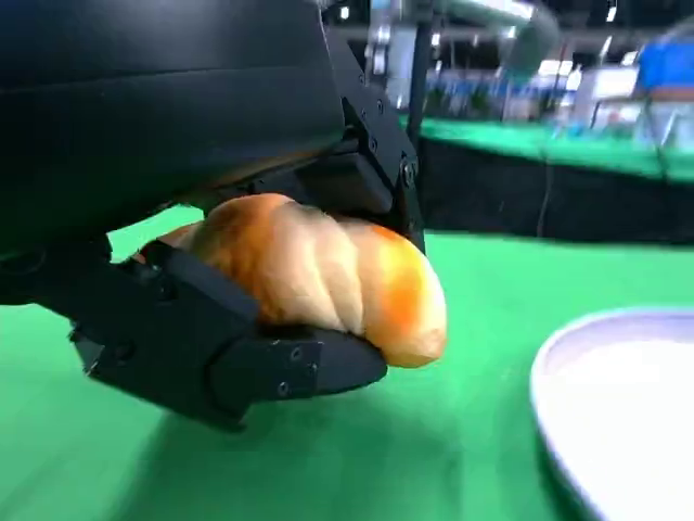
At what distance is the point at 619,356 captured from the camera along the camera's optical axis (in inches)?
8.02

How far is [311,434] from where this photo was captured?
0.164m

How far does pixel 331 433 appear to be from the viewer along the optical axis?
0.165 m

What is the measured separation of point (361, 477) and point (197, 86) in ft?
0.431

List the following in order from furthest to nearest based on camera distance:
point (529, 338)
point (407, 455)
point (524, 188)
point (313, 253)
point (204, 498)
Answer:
point (524, 188), point (529, 338), point (407, 455), point (204, 498), point (313, 253)

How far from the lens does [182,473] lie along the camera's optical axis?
0.143m

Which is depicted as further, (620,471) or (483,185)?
(483,185)

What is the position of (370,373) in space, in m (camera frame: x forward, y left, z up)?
(0.120, -0.005, -0.032)

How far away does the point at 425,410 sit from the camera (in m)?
0.180

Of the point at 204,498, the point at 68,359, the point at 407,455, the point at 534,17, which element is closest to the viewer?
the point at 204,498

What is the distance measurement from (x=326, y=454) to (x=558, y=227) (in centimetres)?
67.5

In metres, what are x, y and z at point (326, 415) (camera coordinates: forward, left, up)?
(0.176, 0.011, -0.063)

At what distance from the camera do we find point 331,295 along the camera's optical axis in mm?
113

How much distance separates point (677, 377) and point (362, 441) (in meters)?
0.150

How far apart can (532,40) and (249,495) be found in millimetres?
1415

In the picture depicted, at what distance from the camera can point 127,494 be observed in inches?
5.30

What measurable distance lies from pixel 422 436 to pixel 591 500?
0.062 metres

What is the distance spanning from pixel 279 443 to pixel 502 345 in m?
0.136

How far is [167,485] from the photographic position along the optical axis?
0.454 ft

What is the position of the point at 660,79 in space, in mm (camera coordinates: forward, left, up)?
(742, -541, 322)

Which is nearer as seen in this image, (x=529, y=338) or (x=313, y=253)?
(x=313, y=253)

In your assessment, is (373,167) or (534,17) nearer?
(373,167)

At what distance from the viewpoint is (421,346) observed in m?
0.126
